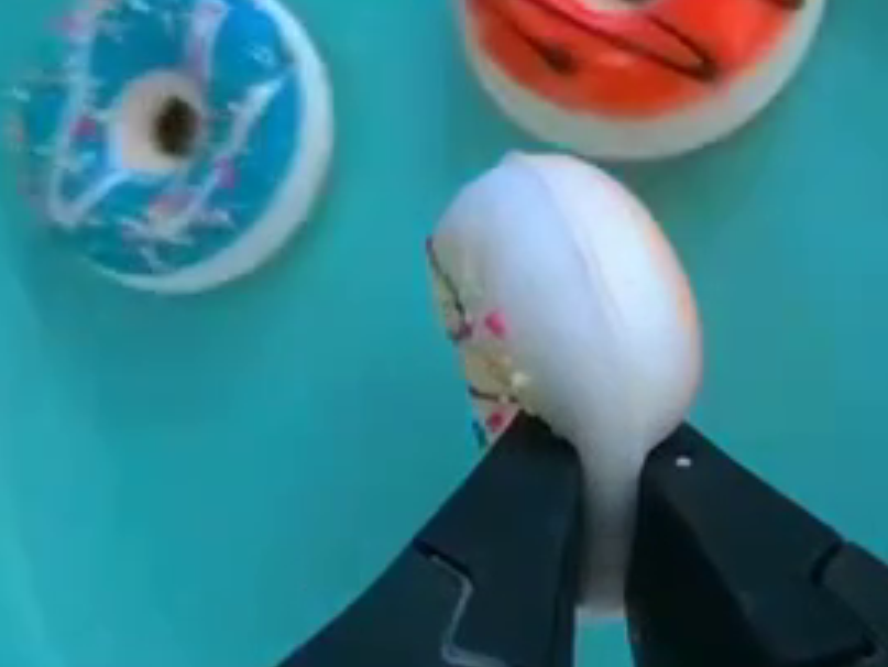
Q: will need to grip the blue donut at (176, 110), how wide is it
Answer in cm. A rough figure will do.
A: 5 centimeters
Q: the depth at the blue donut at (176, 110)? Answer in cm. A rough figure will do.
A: 16 centimeters
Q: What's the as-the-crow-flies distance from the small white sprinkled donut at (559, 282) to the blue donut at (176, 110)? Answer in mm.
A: 94 millimeters
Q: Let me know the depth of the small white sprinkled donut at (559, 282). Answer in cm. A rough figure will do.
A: 9 centimeters
